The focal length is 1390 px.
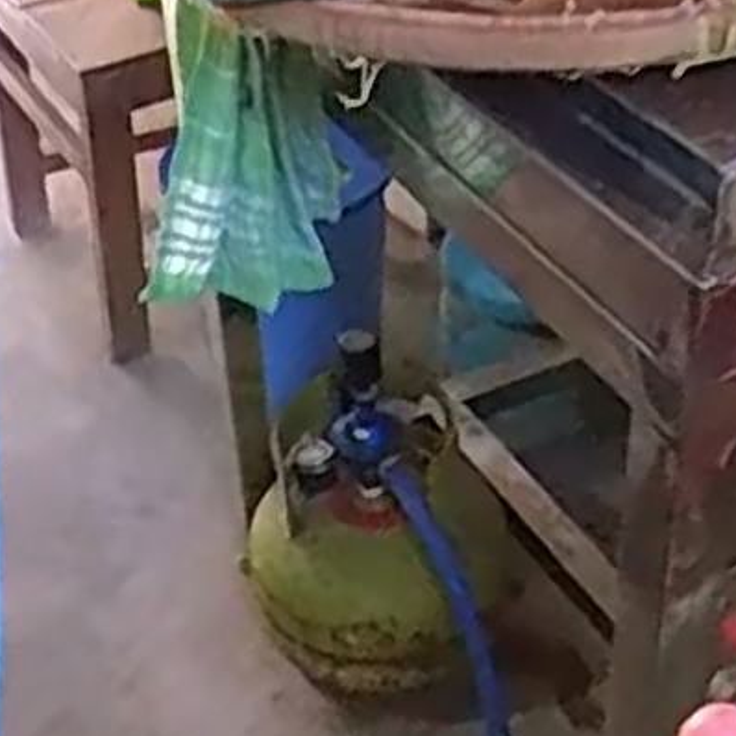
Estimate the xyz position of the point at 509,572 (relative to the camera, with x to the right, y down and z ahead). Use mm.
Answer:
(142, 205, 1414)

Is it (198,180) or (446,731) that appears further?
(446,731)

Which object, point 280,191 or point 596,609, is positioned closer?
point 280,191

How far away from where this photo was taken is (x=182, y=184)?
90.2cm

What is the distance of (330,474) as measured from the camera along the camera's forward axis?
1285mm

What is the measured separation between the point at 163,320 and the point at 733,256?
1.125m

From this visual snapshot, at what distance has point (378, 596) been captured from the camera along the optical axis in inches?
50.33

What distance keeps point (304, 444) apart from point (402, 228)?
69.0 cm

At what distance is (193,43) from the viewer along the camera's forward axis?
868 millimetres

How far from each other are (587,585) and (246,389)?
37.6 centimetres

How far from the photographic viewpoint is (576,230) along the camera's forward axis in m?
0.677

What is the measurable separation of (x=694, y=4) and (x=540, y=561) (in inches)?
32.34

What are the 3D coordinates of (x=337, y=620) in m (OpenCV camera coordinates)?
(-0.028, 0.231, 1.283)

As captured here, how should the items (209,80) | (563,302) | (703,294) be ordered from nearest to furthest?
(703,294) → (563,302) → (209,80)

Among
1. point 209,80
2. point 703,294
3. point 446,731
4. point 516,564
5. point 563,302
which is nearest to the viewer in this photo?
point 703,294

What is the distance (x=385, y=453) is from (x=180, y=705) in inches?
13.54

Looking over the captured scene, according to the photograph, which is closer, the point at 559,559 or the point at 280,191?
the point at 280,191

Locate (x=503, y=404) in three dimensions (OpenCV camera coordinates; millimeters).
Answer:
(153, 40, 1575)

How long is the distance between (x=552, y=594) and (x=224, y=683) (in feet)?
1.096

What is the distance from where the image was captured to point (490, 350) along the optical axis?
1603 millimetres

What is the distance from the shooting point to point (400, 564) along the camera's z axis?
1.286m

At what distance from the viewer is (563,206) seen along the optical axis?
681 millimetres

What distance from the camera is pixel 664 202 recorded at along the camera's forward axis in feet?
2.131
